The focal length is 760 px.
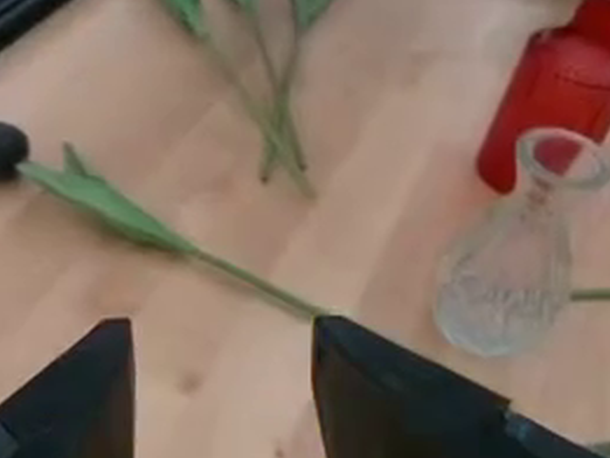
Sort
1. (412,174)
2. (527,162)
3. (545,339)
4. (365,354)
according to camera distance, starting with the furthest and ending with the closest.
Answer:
(412,174) → (545,339) → (527,162) → (365,354)

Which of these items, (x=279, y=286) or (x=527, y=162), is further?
(x=279, y=286)

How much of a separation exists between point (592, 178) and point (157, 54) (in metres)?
0.325

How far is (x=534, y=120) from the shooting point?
457 millimetres

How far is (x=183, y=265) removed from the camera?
0.404 meters

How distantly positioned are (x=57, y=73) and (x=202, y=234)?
0.595 ft

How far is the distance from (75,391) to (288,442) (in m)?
0.276

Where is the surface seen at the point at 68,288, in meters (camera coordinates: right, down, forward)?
(-0.122, 0.031, 0.377)

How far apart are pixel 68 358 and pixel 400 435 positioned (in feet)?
0.125

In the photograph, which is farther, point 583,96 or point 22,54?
point 22,54

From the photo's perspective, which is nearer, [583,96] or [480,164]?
[583,96]

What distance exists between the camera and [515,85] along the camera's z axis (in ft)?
1.522

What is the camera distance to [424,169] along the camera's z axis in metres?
0.498

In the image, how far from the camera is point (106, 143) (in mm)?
463

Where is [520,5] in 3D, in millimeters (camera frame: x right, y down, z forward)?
(172, -184, 672)

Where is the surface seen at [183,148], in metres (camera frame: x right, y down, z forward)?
(-0.077, -0.051, 0.472)

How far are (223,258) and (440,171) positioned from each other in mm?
161

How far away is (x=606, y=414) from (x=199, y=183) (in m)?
0.240

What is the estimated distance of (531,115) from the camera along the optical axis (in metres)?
0.456

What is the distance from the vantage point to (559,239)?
0.352 metres

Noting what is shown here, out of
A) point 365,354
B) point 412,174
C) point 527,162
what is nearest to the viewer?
point 365,354

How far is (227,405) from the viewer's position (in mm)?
348

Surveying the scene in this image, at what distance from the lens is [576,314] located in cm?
43.0
